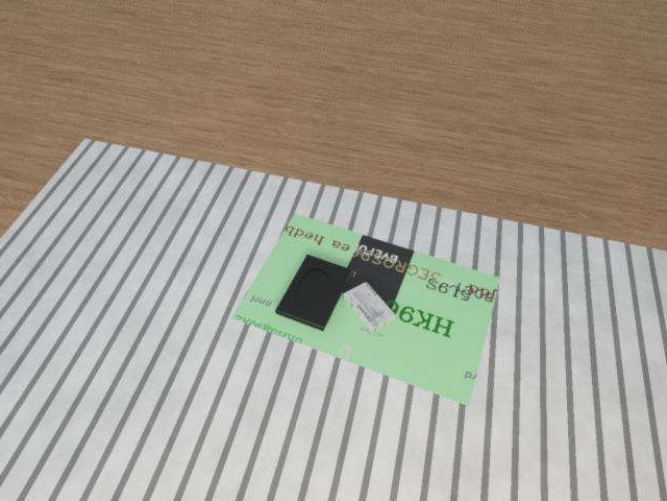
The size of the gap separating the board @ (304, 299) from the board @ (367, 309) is 5 mm.
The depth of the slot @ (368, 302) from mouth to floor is 5 mm.
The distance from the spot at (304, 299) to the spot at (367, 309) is 86 mm.
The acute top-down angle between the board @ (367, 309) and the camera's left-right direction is 56°.
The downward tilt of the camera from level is 50°.
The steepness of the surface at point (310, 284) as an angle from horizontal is 0°.
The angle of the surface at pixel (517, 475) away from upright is 90°.
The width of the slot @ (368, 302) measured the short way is 19 mm.
